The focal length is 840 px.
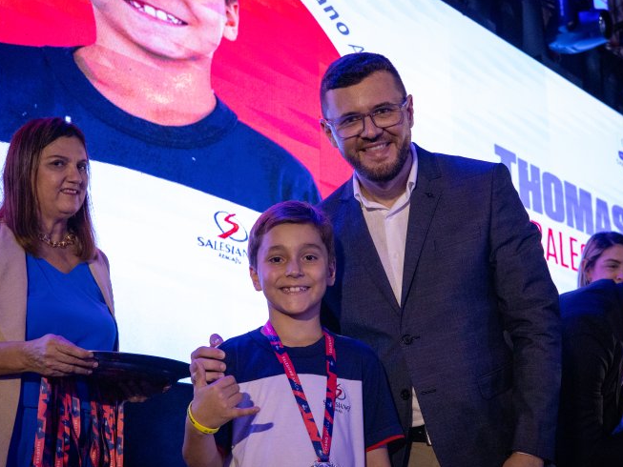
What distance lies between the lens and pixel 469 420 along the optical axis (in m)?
1.93

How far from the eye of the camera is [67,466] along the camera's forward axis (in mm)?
1968

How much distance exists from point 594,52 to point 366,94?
17.1 feet

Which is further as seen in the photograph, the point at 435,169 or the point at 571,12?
the point at 571,12

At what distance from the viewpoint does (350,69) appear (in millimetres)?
2198

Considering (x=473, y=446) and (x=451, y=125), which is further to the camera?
(x=451, y=125)

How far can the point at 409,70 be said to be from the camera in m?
4.62

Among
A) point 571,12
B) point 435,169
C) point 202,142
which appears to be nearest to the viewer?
point 435,169

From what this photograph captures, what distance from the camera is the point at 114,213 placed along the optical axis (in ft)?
9.86

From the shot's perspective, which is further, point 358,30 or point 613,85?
point 613,85

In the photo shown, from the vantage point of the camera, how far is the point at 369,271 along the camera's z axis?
6.98 ft

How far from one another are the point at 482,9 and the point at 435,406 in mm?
4243

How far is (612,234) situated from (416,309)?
2134mm

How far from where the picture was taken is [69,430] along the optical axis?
1.97m

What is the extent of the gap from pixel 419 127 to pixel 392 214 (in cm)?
242

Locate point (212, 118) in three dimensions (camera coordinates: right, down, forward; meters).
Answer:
(-0.41, -0.48, 3.49)

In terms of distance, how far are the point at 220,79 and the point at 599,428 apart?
6.91 feet

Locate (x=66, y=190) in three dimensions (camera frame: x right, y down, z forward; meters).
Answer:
(-0.65, -0.12, 2.23)

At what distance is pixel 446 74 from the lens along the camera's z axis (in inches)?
193

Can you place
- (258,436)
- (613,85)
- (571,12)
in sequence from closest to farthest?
(258,436)
(571,12)
(613,85)

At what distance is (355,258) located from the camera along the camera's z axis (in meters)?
2.17

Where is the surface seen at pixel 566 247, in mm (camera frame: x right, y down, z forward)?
(1661, 90, 5477)

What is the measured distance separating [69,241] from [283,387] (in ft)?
2.66
